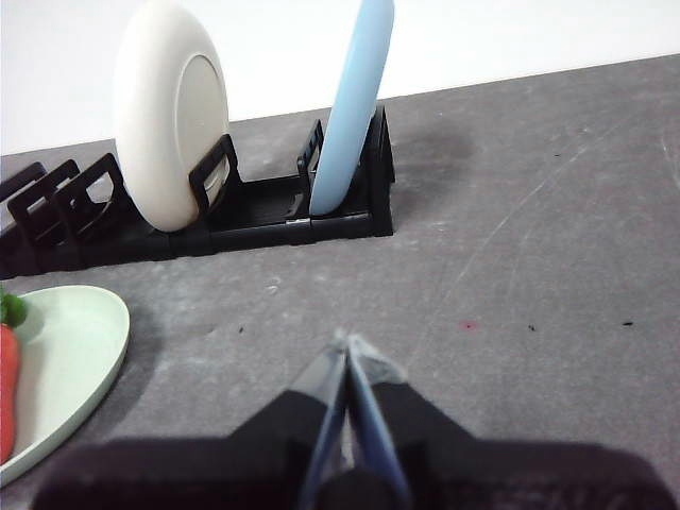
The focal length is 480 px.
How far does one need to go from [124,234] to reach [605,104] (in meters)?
0.551

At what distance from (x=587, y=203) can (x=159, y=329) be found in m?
0.353

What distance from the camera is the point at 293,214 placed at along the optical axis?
42.9 cm

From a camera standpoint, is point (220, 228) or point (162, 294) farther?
point (220, 228)

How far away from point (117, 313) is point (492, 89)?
56.6cm

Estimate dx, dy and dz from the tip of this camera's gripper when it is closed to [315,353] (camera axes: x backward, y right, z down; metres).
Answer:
(-0.177, -0.022, 0.039)

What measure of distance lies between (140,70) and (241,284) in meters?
0.175

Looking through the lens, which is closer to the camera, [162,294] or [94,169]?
[162,294]

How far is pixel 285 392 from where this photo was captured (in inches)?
3.76

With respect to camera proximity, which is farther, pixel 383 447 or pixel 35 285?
pixel 35 285

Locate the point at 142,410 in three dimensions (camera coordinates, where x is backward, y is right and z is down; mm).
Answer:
(-299, -127, 98)

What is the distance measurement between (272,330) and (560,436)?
0.627 ft

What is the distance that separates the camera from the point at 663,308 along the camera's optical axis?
28.4cm

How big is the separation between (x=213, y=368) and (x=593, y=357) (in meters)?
0.231

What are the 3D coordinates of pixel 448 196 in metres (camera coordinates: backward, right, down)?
(-0.451, 0.094, -0.054)

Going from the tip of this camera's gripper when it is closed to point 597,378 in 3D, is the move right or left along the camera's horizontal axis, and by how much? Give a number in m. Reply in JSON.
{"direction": "right", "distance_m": 0.131}

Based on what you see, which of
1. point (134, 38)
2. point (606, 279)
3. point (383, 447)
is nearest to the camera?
point (383, 447)

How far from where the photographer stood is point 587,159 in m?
0.455

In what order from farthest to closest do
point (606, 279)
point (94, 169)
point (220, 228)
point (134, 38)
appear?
point (94, 169), point (220, 228), point (134, 38), point (606, 279)

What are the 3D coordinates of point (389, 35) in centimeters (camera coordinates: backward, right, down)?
(-33.9, 2.9, -15.4)

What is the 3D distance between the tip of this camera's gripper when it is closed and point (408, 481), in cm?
6.7

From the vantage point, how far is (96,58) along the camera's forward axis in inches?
31.23

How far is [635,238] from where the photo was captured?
343mm

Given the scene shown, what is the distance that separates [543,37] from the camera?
675 millimetres

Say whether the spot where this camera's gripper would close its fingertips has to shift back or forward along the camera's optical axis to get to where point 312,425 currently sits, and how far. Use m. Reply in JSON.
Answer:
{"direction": "back", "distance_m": 0.051}

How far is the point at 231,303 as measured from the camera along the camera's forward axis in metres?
0.374

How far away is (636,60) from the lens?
2.174 ft
